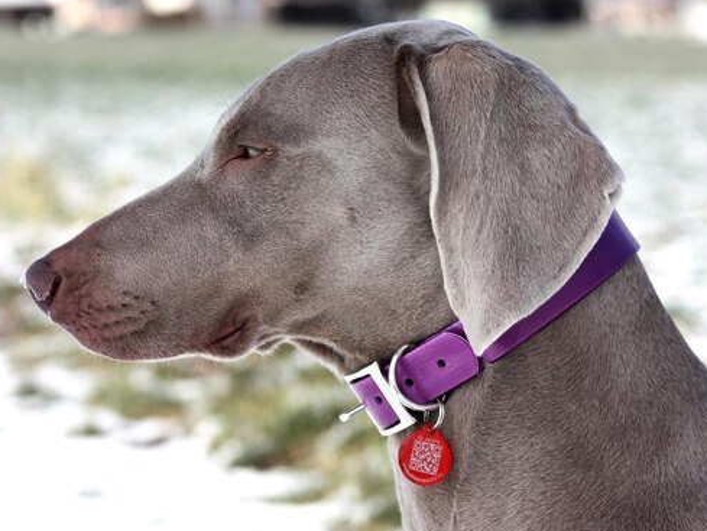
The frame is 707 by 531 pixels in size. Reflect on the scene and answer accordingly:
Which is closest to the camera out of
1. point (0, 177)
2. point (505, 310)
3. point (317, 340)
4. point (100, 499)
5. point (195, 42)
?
point (505, 310)

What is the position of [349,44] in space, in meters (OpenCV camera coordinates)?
(-0.01, -0.41, 2.36)

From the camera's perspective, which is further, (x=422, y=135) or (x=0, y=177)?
(x=0, y=177)

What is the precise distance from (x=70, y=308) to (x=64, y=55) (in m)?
26.3

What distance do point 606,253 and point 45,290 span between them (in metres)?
1.02

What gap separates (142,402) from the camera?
5030 millimetres

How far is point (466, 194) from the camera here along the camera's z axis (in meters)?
2.04

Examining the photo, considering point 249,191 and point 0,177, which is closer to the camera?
point 249,191

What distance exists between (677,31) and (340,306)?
47.5 m

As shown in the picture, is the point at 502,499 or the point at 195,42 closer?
the point at 502,499

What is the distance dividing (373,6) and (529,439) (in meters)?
38.9

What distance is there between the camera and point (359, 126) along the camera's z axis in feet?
7.53

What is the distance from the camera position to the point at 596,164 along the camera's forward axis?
6.52 feet

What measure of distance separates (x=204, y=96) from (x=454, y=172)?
626 inches

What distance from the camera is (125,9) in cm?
6576

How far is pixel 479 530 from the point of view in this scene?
2.18 m

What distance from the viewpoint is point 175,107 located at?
1609 cm

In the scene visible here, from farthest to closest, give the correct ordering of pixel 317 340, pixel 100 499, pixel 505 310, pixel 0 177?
pixel 0 177 → pixel 100 499 → pixel 317 340 → pixel 505 310

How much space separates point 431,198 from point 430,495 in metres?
0.55

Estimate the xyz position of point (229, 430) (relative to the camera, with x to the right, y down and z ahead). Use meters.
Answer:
(-0.45, 0.60, 4.60)

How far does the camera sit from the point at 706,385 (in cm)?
220

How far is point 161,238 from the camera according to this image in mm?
2370

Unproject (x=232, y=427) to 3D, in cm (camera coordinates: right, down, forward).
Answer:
(-44, 59, 461)
